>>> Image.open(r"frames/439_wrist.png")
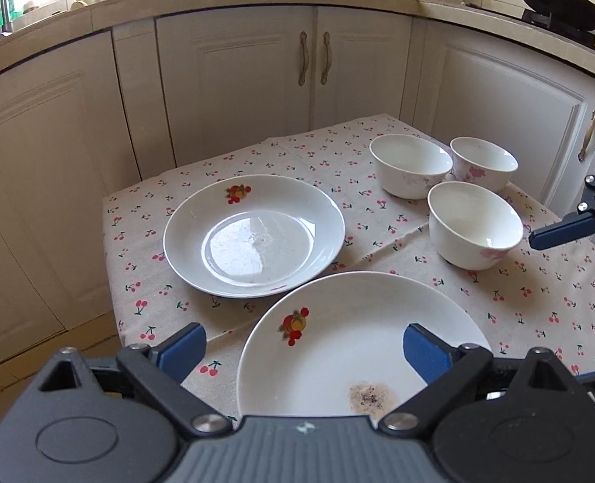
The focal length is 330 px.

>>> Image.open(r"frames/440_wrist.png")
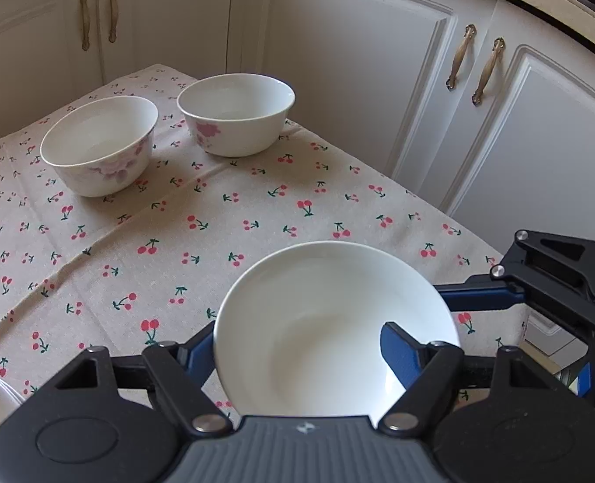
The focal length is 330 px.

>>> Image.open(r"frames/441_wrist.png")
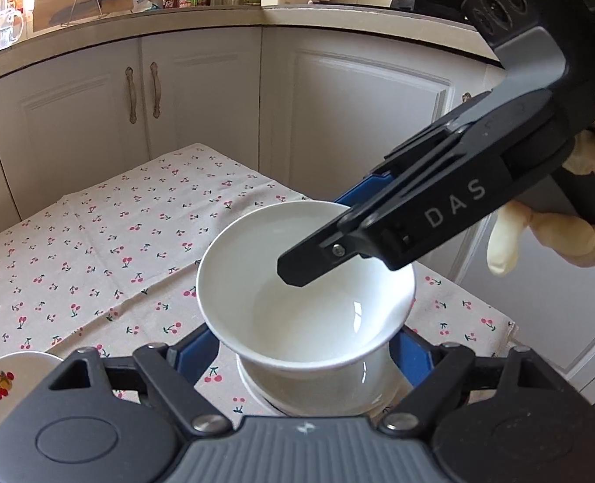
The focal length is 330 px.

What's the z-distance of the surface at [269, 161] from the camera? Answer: The range from the camera to the surface at [269, 161] is 1.048 m.
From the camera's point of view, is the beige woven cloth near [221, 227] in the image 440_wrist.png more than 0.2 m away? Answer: Yes.
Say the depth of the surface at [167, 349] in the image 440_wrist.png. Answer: Along the camera's viewing axis, the surface at [167, 349] in the image 440_wrist.png is 0.105 m out.
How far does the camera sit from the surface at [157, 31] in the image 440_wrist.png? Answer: In camera coordinates, the surface at [157, 31] in the image 440_wrist.png has a depth of 0.592 m.
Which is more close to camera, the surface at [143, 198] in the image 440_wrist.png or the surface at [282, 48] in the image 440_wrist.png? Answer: Comparing how far the surface at [143, 198] in the image 440_wrist.png and the surface at [282, 48] in the image 440_wrist.png are from the camera, the nearer is the surface at [143, 198] in the image 440_wrist.png.
